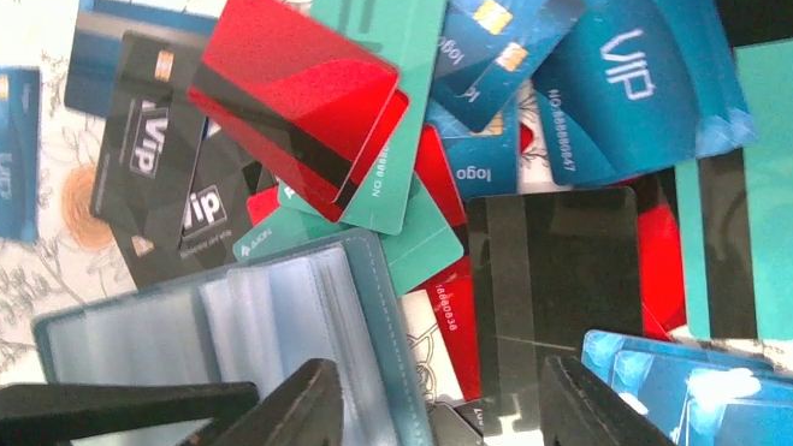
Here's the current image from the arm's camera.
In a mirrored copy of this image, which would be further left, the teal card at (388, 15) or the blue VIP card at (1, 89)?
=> the teal card
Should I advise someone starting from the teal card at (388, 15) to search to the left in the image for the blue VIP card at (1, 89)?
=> yes
